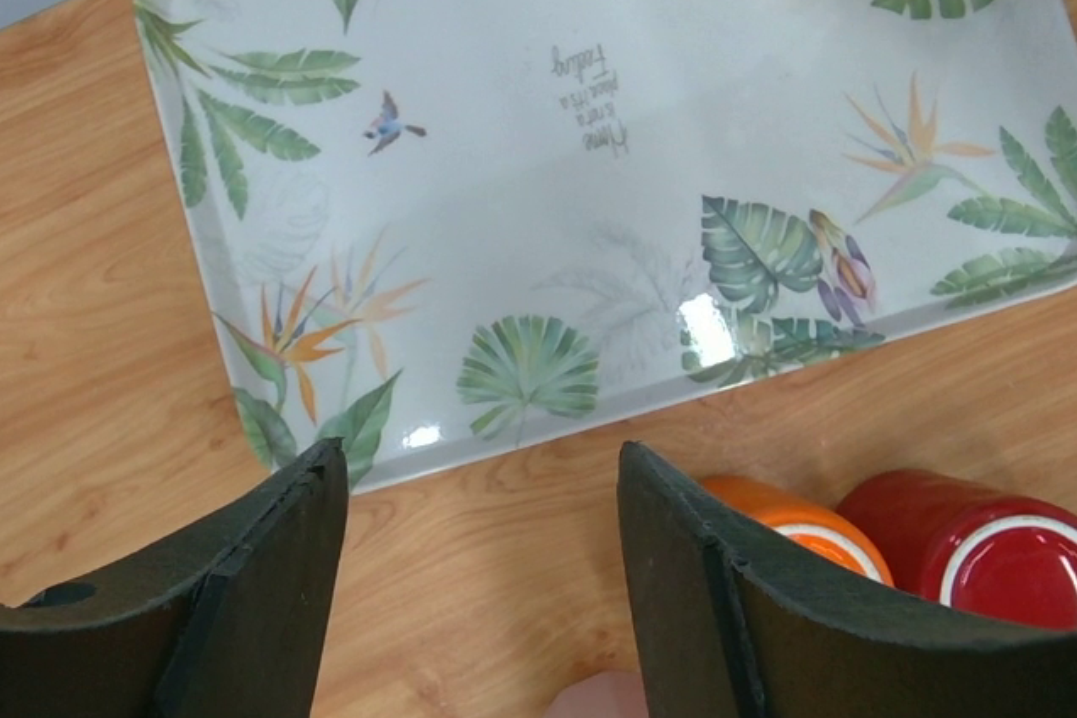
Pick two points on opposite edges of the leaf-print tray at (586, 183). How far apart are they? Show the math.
Real size ≈ 45.3 cm
Opposite edges: (193, 238), (1064, 14)
Size in pixels = √((1064 − 193)² + (238 − 14)²) = 899 px
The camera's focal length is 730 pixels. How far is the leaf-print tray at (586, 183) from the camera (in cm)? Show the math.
Distance = focal length × real size / size in pixels = 730 × 45.3 / 899 = 36.8 cm
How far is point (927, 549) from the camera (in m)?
0.291
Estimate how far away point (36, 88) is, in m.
0.390
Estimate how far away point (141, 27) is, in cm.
37.1
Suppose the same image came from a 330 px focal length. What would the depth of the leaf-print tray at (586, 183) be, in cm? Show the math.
Distance = focal length × real size / size in pixels = 330 × 45.3 / 899 = 16.6 cm
